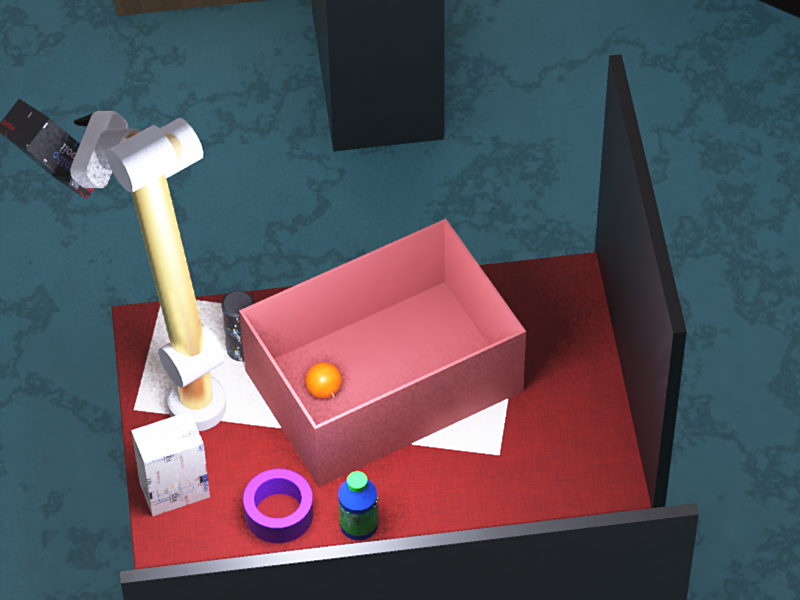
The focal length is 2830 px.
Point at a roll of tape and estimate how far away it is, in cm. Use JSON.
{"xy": [273, 487], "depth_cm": 450.9}
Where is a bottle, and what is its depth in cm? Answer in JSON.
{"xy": [358, 507], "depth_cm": 439.9}
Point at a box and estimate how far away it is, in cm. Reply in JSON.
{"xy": [41, 141], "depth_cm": 445.5}
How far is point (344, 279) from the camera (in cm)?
460.8
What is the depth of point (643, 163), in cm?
428.4
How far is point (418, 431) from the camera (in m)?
4.56
